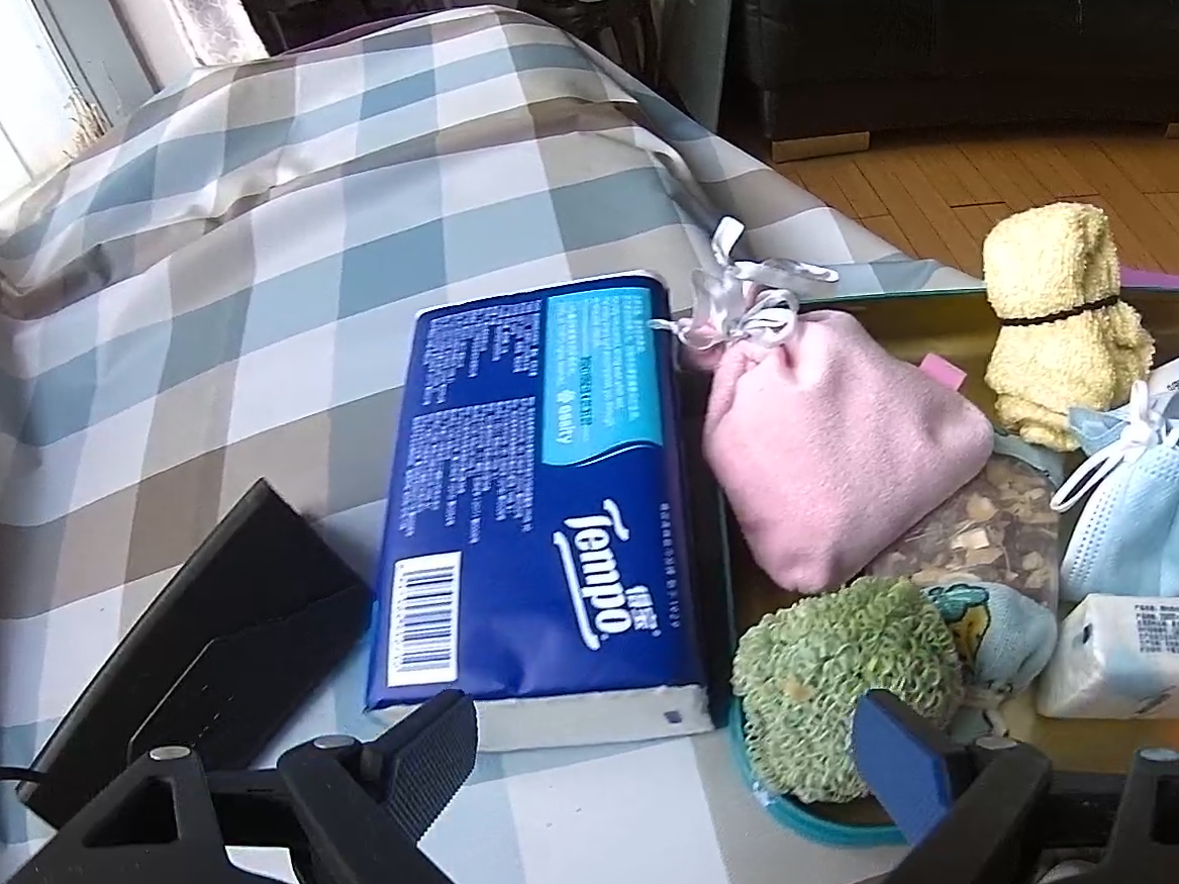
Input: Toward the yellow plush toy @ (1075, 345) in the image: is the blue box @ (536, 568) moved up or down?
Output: up
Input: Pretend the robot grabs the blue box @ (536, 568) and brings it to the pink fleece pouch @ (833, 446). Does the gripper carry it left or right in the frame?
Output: right
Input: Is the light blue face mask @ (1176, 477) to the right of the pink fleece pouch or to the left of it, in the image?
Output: right
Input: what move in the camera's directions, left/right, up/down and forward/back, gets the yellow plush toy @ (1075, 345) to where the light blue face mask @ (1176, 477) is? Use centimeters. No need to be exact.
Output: right by 1cm, down by 5cm and back by 4cm
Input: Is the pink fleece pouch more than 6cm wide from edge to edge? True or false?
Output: true
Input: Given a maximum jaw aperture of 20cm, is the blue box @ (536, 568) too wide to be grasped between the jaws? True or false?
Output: false
